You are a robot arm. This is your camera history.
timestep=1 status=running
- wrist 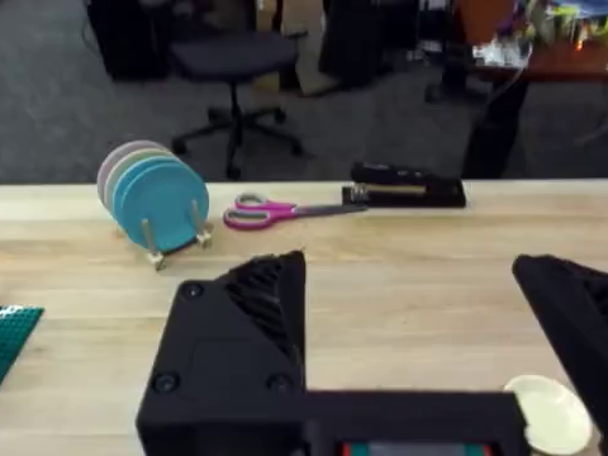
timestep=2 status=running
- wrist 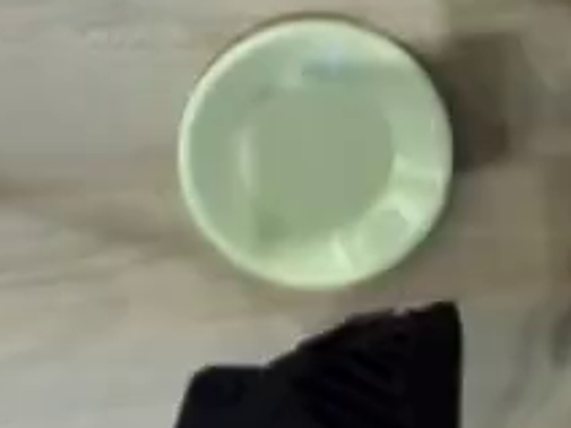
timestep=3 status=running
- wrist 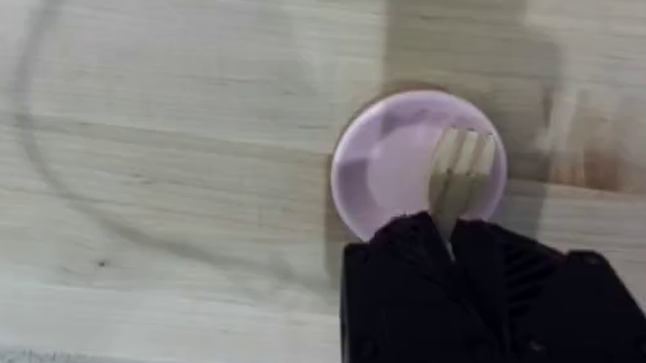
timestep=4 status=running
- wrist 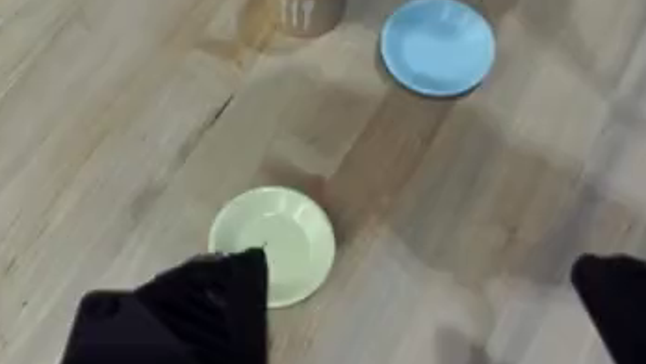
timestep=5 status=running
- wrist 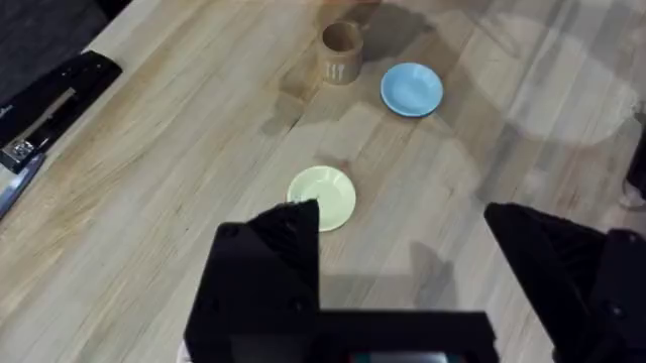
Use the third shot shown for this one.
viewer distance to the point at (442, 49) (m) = 0.20
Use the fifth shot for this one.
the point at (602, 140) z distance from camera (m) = 0.46
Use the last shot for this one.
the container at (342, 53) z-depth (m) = 0.44
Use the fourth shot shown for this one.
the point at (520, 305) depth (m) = 0.43
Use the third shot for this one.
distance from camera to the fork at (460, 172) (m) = 0.20
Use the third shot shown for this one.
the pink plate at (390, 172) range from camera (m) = 0.21
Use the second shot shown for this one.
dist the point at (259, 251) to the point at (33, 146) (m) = 0.07
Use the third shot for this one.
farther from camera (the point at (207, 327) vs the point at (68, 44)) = point at (207, 327)
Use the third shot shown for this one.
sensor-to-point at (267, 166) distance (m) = 0.22
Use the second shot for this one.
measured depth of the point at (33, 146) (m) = 0.30
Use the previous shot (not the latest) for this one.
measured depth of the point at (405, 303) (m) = 0.42
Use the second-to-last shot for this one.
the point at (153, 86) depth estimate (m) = 0.47
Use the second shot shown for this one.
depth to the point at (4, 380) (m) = 0.32
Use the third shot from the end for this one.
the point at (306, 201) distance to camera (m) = 0.23
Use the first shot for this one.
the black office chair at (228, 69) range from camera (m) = 1.96
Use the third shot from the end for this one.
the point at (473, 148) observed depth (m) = 0.20
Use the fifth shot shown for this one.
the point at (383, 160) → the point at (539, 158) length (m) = 0.19
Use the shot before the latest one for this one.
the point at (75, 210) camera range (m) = 0.43
